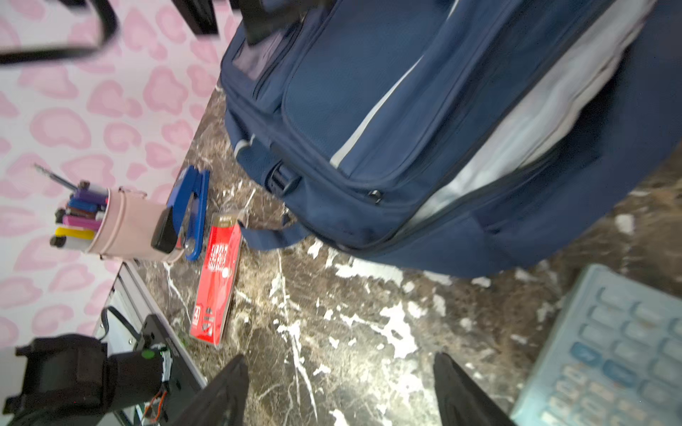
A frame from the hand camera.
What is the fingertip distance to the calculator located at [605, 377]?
about 14.4 centimetres

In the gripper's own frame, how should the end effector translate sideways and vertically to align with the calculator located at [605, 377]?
right 13.8 centimetres and down 3.8 centimetres

